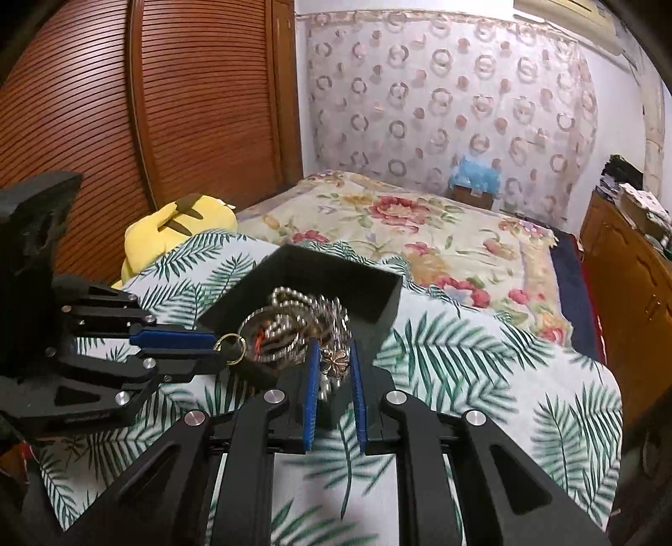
1. Camera distance of the flower charm seen at x=335, y=360, in millimetres? Format: JSON
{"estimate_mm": 196}
2. Pixel x=124, y=310 to pixel x=329, y=100, how far, in millimetres? Format: JSON
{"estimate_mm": 2241}
3. Please report the distance between the lens and pixel x=124, y=310. Use millimetres. Format: JSON
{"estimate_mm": 130}
4. Between pixel x=459, y=231 and pixel x=371, y=184, how much farther out is the latter, in millimetres? Format: JSON
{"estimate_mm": 350}
5. need distance pixel x=203, y=218 to the flower charm seen at x=335, y=360
Use millimetres. Format: JSON
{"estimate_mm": 645}
